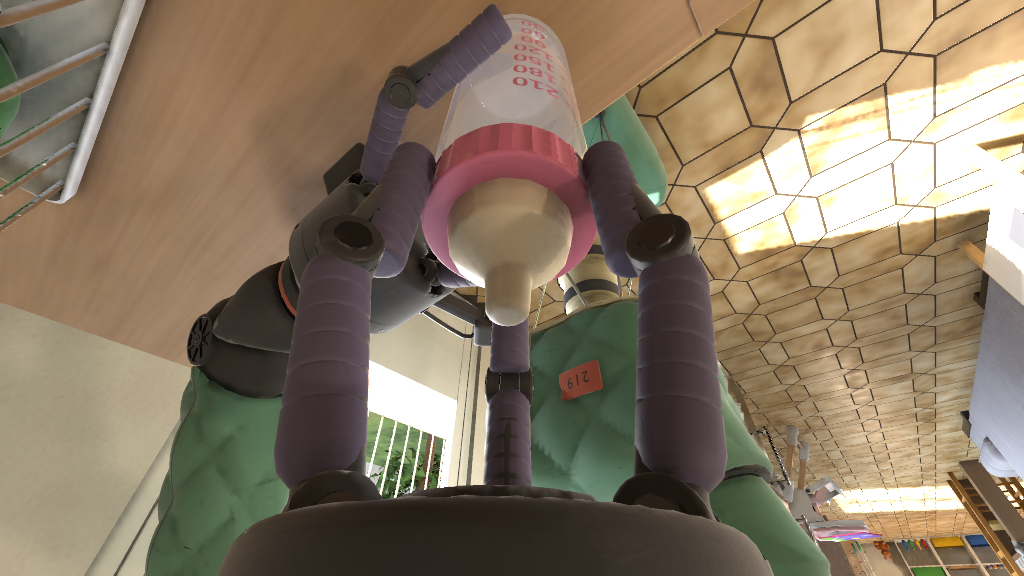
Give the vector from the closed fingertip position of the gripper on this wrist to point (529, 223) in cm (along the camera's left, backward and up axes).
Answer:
(-0.6, 2.3, -0.4)

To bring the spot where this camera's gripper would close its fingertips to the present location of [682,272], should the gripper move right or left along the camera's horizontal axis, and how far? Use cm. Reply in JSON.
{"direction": "right", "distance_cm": 3.5}

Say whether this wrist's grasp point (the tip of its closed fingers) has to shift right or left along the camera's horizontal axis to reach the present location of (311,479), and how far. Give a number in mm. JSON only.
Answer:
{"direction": "left", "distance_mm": 27}

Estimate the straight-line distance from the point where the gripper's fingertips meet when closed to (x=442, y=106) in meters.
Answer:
0.146

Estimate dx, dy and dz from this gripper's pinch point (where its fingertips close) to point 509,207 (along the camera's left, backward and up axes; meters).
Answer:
(0.000, 0.024, 0.000)

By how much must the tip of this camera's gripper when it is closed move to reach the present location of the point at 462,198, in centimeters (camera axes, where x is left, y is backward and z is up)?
(1.4, 1.5, 0.5)

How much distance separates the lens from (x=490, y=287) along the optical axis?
0.103 meters

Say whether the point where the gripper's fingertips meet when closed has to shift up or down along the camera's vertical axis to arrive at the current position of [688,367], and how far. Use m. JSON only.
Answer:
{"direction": "down", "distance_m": 0.035}

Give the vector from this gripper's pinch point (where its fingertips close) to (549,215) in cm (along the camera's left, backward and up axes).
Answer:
(-1.2, 2.1, -0.1)

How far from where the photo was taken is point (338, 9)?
19.7 cm

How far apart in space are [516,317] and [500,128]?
56 millimetres

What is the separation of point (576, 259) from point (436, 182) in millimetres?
55

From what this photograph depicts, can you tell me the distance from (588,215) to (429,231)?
0.052 meters

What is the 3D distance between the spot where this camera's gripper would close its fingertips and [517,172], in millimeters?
23

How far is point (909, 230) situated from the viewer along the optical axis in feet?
4.735

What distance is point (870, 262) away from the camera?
1574 millimetres

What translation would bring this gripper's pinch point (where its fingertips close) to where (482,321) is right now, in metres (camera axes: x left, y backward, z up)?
(0.019, -0.129, -0.045)

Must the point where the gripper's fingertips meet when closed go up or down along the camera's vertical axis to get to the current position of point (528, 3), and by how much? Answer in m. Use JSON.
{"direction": "up", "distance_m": 0.125}

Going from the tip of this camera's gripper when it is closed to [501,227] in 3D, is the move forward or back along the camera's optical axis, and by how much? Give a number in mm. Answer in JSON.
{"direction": "back", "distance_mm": 23}

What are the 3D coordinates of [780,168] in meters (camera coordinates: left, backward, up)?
(-0.896, -1.254, 0.399)
